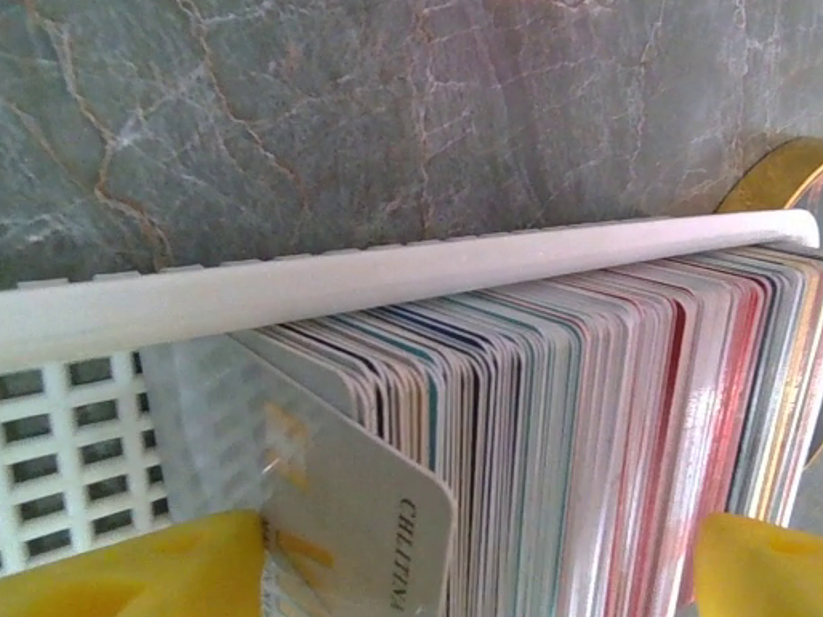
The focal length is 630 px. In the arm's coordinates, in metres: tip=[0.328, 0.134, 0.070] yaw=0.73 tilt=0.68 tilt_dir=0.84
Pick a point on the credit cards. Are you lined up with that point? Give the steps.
Credit cards: pixel (636, 441)
Going straight down, the gripper lands at: (484, 542)
Gap right in the image ≈ 0.035 m
Gap up in the image ≈ 0.003 m
Image right, in the arm's axes = (cos(yaw), sin(yaw)) = (cos(0.73), sin(0.73)) = (0.745, 0.667)
Image up, in the arm's axes = (-sin(yaw), cos(yaw)) = (-0.667, 0.745)
Move = gap right · image right + gap up · image up = 0.035 · (0.745, 0.667) + 0.003 · (-0.667, 0.745) = (0.024, 0.026) m
Goal = tip + move = (0.328, 0.134) + (0.024, 0.026) = (0.352, 0.160) m
Distance to move = √(0.024² + 0.026²) = 0.035 m
Lined up (within 0.02 m)? 0.035 ≥ 0.02, so no
